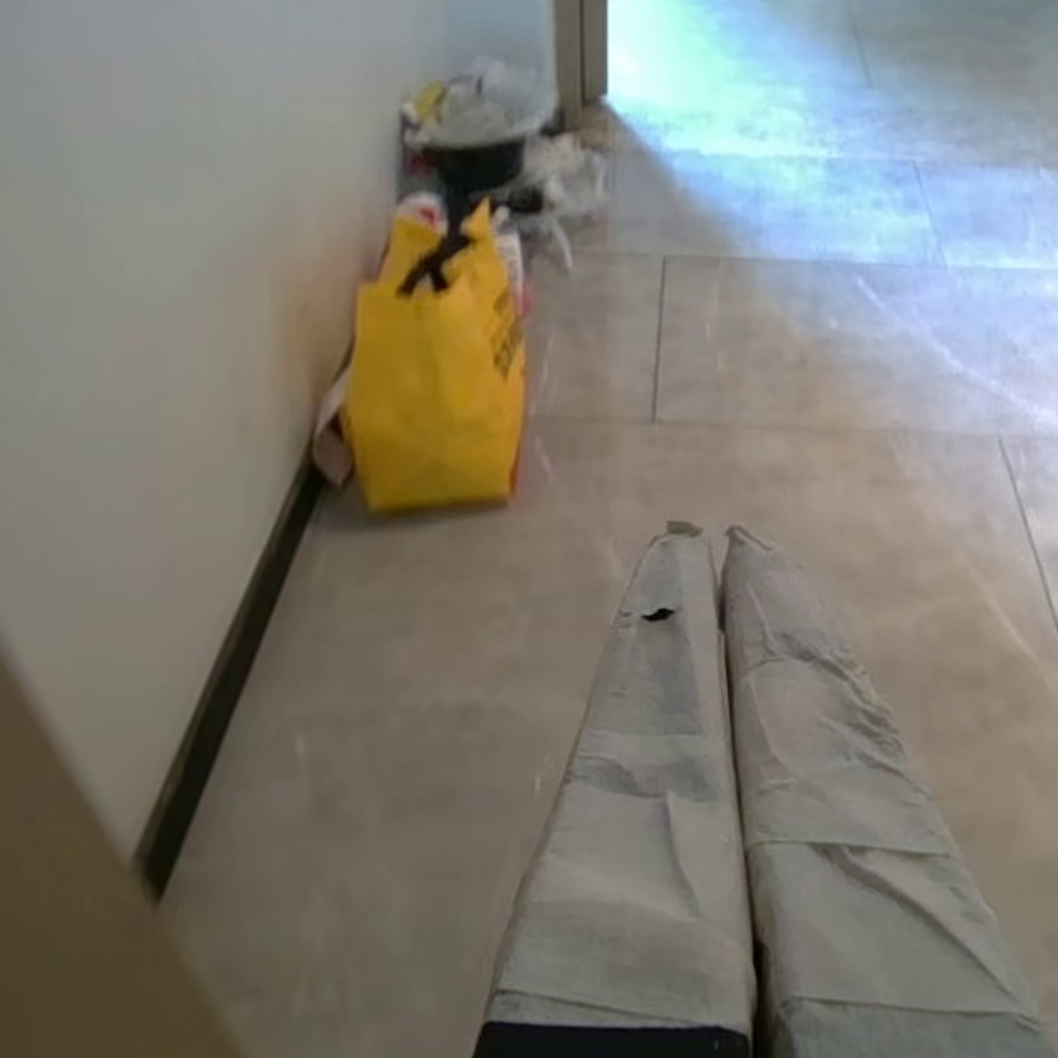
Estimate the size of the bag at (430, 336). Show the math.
Physical size ~ 30.5 cm
Opposite edges: (420, 224), (445, 503)
Size in the image = sqrt((445 - 420)**2 + (503 - 224)**2) = 280 px
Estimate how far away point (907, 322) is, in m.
1.489
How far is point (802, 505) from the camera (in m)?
1.214
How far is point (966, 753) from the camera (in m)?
0.973
